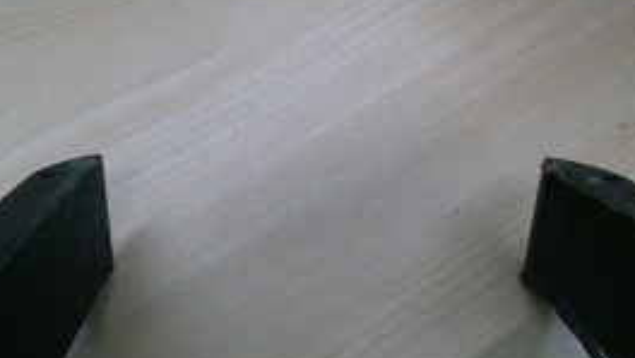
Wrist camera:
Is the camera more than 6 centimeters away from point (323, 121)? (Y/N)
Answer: Y.
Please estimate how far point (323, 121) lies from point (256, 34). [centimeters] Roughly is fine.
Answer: 3 centimeters or so.
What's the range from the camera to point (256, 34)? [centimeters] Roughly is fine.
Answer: Roughly 13 centimeters.
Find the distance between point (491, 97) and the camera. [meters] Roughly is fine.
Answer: About 0.13 meters.
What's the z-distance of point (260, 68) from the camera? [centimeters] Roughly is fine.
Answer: Estimated at 12 centimeters.
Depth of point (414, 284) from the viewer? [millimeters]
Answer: About 106 millimeters from the camera.
